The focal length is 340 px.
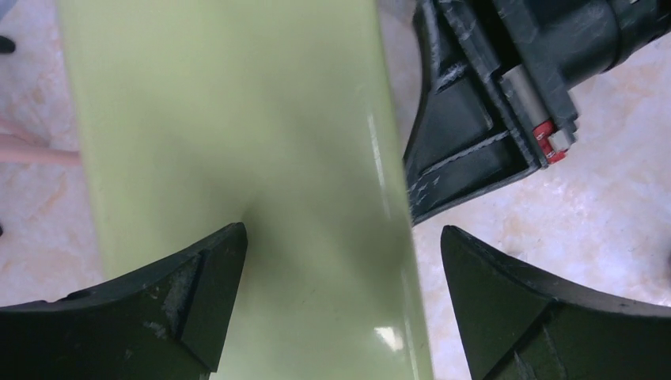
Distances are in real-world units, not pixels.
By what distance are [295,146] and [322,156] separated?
0.044 feet

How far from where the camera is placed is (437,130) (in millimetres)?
179

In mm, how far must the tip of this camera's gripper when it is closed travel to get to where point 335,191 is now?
20

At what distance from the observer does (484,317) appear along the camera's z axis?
103 mm

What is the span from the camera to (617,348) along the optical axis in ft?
0.176

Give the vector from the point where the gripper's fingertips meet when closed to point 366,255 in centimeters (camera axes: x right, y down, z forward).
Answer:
(1.2, 1.1, 0.8)

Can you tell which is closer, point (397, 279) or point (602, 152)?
point (397, 279)

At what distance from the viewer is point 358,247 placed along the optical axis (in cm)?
15.7

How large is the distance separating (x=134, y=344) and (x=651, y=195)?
1.312ft

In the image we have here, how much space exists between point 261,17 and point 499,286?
14.3 cm

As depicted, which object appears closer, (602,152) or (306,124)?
(306,124)

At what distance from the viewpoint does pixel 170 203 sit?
0.527ft

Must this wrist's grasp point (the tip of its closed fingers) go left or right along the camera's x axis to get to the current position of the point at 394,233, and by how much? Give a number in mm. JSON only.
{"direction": "right", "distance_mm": 24}

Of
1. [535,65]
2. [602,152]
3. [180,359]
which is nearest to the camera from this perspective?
[180,359]

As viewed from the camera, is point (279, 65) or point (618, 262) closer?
point (279, 65)

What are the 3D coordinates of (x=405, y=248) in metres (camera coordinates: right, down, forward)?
(0.029, 0.026, 0.156)

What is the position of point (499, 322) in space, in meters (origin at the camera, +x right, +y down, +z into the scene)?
(0.044, 0.036, 0.093)

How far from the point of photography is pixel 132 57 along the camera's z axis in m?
0.158

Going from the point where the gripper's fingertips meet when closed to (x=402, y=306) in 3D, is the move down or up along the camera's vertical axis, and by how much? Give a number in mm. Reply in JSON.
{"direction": "down", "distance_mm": 35}

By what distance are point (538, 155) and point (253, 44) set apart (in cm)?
14.1

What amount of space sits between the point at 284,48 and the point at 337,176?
0.062m

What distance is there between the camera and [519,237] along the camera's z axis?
321 millimetres

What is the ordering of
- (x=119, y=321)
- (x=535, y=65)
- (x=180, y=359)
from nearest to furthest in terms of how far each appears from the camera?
(x=119, y=321), (x=180, y=359), (x=535, y=65)

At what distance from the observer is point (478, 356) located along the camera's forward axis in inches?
4.25

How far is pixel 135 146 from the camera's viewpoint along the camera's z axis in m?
0.159

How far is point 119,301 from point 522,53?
0.548ft

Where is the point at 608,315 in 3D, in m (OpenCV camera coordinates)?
(0.044, 0.021, 0.055)
